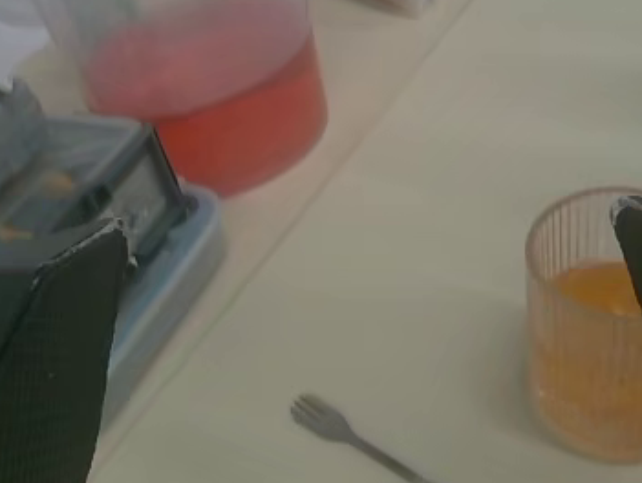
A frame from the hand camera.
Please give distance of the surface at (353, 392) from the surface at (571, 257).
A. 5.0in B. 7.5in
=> A. 5.0in
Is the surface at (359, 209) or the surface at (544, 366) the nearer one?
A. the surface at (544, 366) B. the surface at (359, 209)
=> A. the surface at (544, 366)
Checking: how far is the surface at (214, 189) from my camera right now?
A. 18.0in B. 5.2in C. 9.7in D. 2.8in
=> A. 18.0in
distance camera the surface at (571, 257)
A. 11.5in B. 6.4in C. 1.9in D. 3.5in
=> A. 11.5in
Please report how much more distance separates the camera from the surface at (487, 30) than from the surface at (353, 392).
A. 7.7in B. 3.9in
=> A. 7.7in
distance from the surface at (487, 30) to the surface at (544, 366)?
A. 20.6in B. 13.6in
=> B. 13.6in
